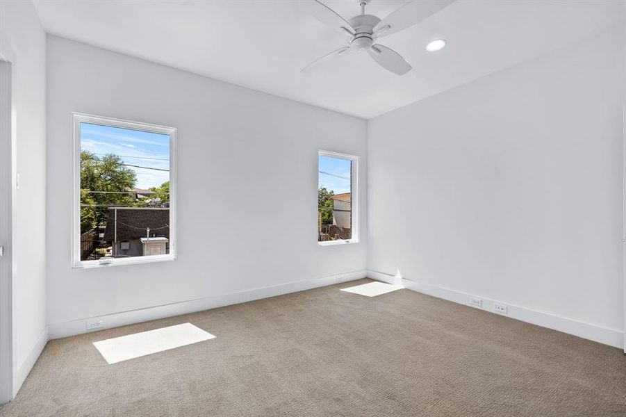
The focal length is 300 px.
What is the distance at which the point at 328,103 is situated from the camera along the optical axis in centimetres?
454

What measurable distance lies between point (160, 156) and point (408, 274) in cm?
375

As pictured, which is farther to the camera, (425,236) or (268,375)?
(425,236)

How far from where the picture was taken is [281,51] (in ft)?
10.0

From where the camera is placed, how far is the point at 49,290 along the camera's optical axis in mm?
2758

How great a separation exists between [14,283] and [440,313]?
3.86 meters

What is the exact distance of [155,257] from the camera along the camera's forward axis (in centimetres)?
330

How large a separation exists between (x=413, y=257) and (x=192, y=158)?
3352 mm

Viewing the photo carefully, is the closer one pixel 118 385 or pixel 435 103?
pixel 118 385

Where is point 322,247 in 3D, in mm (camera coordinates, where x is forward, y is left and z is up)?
(4727, -153, -619)

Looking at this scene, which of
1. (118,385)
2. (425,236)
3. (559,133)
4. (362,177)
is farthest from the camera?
(362,177)

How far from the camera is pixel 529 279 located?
3.25 metres

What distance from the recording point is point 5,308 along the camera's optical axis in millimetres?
1861

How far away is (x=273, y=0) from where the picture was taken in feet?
7.59

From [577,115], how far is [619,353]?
2163 millimetres

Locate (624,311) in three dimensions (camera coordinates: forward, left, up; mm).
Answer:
(2533, -2637, -872)

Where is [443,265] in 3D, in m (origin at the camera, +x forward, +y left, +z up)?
(4.09, -1.78, -0.77)

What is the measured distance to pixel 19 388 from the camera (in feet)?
6.58

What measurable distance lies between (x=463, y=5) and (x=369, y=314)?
3084 mm

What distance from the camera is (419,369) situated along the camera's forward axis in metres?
2.29

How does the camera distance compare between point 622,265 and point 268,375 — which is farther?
point 622,265

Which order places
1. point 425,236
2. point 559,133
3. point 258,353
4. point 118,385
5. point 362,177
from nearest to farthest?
point 118,385 < point 258,353 < point 559,133 < point 425,236 < point 362,177

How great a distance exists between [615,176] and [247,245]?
3863 mm
